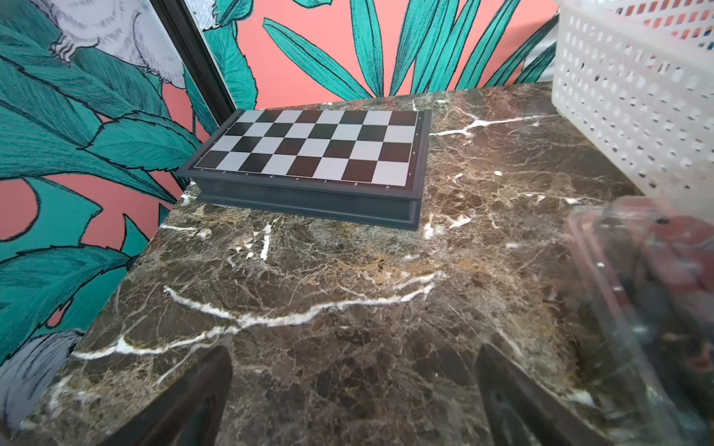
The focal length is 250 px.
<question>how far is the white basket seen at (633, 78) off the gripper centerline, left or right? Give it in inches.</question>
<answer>right: 8.4</answer>
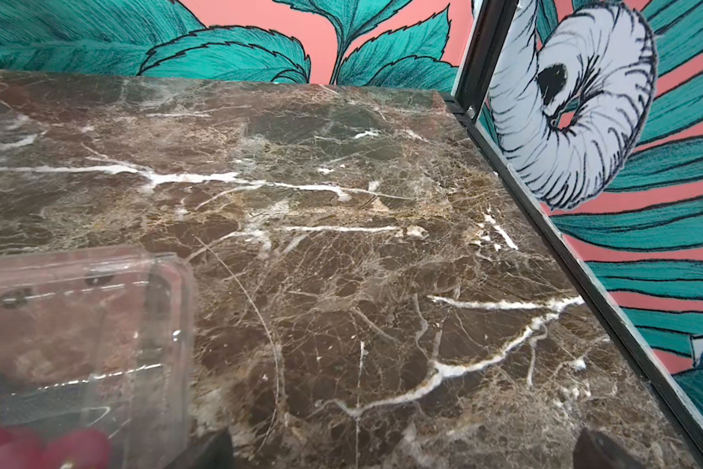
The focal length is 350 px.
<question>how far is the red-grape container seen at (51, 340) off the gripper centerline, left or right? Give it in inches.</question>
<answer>left: 6.7</answer>
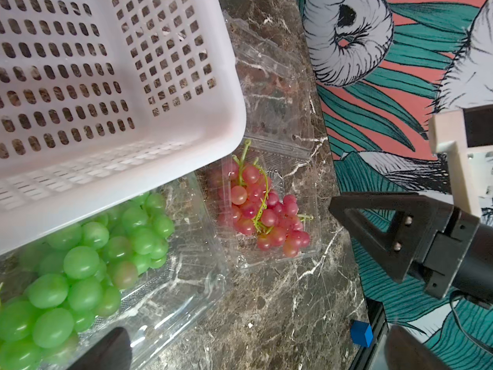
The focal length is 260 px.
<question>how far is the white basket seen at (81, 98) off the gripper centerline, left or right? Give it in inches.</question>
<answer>left: 5.8</answer>
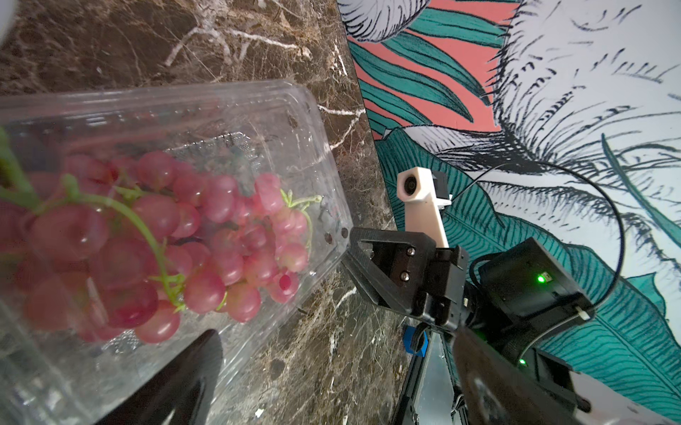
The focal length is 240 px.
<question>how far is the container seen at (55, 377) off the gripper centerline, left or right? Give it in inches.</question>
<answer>left: 5.2</answer>
